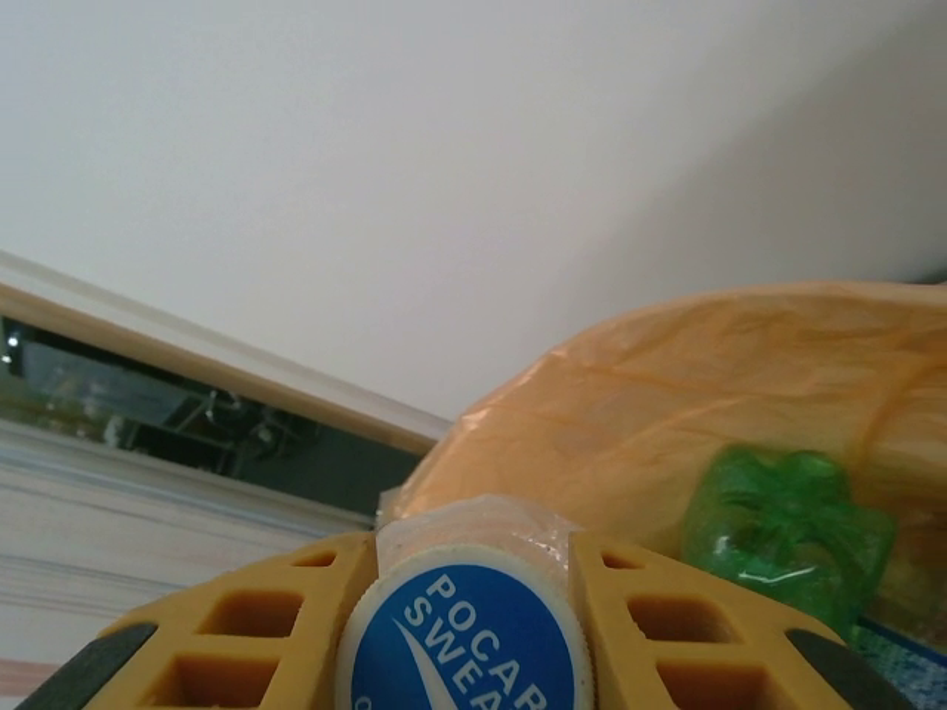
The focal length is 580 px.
How big is the gap between the gripper tips and the crushed green bottle at 774,524? A rough figure will do. -> approximately 13 centimetres
